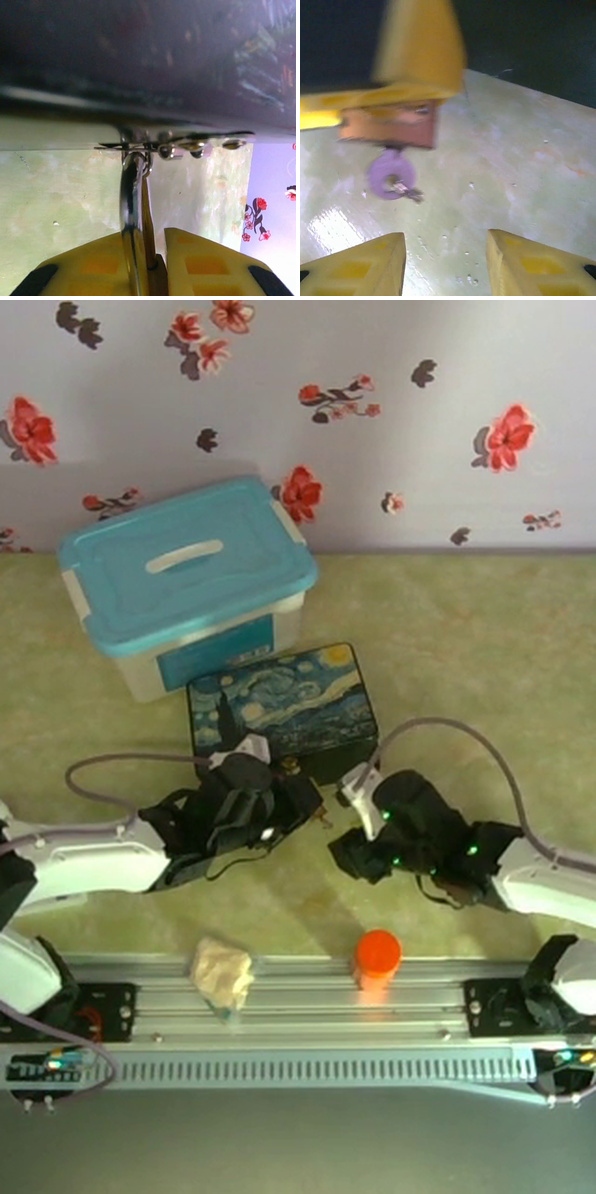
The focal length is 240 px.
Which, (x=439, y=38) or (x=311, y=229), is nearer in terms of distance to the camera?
(x=439, y=38)

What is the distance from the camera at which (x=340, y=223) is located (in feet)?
0.53

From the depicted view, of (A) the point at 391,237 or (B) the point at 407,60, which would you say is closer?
(B) the point at 407,60

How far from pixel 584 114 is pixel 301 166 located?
0.675ft

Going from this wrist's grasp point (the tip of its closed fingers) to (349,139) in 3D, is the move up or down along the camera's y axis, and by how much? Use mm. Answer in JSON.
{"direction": "up", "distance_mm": 39}

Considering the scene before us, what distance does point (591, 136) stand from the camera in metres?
0.15

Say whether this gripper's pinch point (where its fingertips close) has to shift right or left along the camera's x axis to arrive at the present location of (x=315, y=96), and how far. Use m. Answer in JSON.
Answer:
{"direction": "left", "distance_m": 0.026}

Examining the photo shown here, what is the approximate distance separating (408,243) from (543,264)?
0.321 feet

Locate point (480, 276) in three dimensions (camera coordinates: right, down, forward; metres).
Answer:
(0.019, 0.075, 0.139)

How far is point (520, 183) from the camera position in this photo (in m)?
0.15

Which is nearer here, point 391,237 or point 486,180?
point 391,237

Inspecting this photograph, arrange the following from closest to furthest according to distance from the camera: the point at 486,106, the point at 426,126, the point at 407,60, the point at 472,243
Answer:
1. the point at 407,60
2. the point at 426,126
3. the point at 472,243
4. the point at 486,106

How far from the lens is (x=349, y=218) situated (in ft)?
0.53

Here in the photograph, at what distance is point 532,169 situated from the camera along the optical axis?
154mm

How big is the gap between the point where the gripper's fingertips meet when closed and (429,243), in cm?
6.1

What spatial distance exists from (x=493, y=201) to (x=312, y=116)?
0.11m

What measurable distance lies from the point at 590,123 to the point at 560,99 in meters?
0.03

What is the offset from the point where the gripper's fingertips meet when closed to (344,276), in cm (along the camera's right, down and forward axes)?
(-3.0, 0.2, -2.2)

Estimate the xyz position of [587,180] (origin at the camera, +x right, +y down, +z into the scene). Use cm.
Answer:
(8.5, 2.0, 14.7)

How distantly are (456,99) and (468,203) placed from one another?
0.246ft

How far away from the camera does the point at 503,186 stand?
0.503 ft

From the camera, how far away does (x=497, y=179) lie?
15.5 cm

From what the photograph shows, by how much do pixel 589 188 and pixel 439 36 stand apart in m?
0.13

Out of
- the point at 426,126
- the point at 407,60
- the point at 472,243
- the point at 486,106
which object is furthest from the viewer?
the point at 486,106

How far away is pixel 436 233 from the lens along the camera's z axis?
15.0 centimetres

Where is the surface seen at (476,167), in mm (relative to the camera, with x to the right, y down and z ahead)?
(19, 13, 159)

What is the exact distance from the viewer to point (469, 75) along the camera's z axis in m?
0.18
